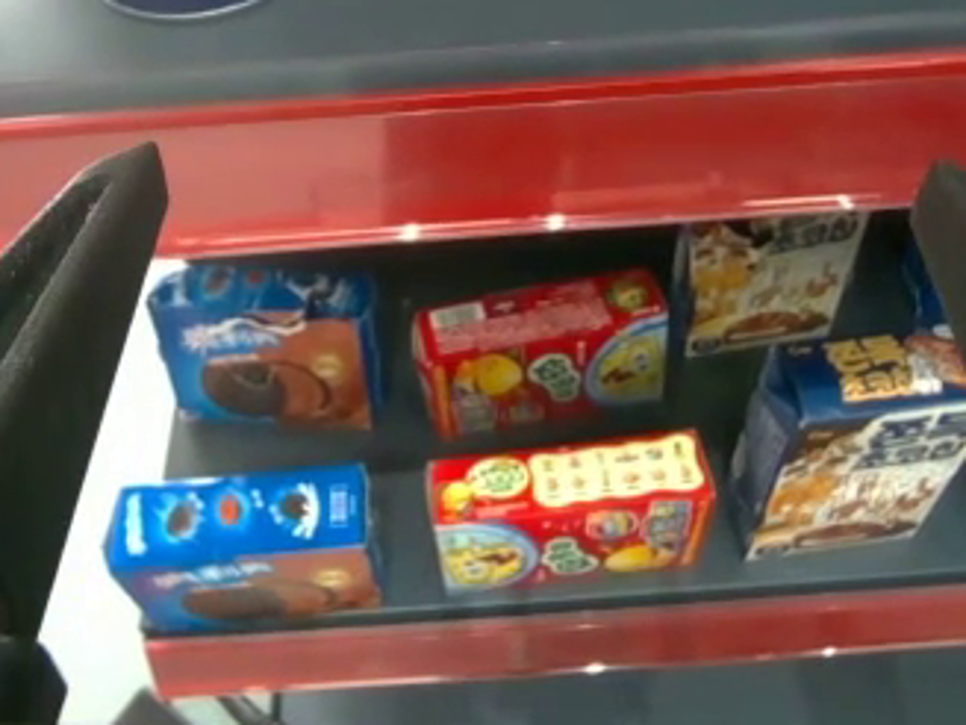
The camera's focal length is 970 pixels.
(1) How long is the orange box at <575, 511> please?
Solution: 5.7 inches
